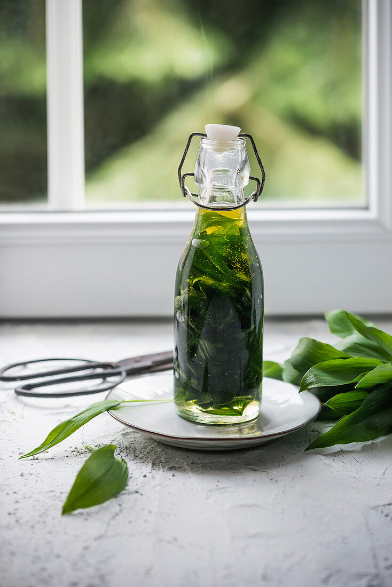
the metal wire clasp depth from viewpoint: 55.8 centimeters
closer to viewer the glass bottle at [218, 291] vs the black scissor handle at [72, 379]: The glass bottle
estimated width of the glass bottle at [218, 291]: 5.6 centimeters
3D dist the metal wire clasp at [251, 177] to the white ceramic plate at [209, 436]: 18.3 centimeters
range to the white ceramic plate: 49.7 centimeters
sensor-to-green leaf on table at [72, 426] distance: 51.8 centimeters
